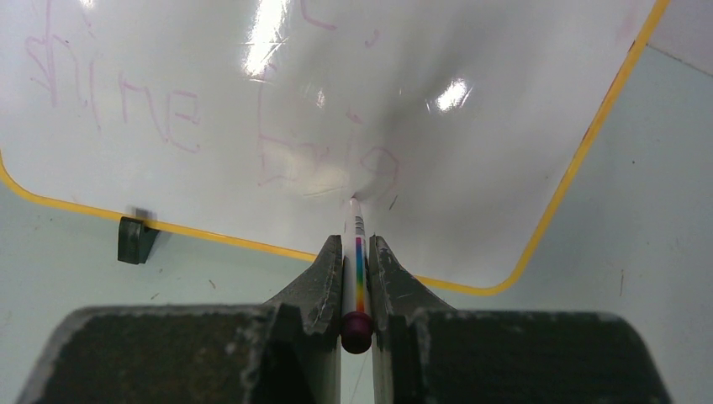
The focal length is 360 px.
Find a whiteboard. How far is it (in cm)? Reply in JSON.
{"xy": [213, 113], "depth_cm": 20.8}
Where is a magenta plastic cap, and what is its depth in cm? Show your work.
Pixel: (357, 324)
Opposite edges: (356, 311), (356, 353)
Span in pixels = 353 - 311 = 42 px
Actual span: about 1.0 cm
Depth = focal length * actual span / span in pixels = 360 * 1.0 / 42 = 8.6 cm
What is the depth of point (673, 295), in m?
0.319
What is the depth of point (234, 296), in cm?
25.3
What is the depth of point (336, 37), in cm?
19.2
